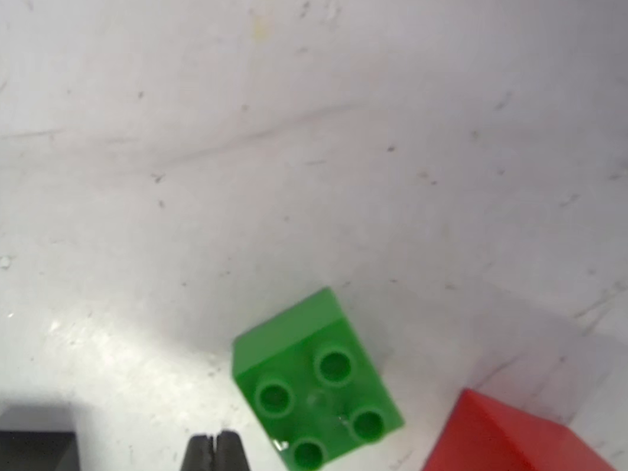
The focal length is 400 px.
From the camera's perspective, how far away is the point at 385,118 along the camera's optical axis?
11.1 cm

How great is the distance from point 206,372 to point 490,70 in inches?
4.22

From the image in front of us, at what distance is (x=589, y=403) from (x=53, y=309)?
0.516 feet

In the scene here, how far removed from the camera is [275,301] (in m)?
0.12

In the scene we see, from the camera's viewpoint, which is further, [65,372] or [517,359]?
[517,359]

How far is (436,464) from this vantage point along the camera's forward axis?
13.0cm

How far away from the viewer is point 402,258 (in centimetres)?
12.0

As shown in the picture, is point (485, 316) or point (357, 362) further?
point (485, 316)

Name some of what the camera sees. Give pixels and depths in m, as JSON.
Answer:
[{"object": "green brick", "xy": [316, 383], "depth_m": 0.104}, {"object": "table", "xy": [263, 67], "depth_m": 0.103}]

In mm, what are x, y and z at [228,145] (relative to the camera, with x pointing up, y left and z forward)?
(23, 24, 105)

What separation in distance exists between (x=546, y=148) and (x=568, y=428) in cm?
7.5

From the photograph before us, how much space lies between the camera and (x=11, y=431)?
110 mm

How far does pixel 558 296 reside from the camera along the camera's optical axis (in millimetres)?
129

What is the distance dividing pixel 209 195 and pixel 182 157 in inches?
0.48

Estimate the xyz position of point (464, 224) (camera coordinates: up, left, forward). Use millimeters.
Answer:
(3, -38, 121)

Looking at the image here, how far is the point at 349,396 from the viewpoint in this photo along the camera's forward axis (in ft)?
0.35

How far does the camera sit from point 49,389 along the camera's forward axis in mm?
110

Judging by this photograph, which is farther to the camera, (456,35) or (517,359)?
(517,359)
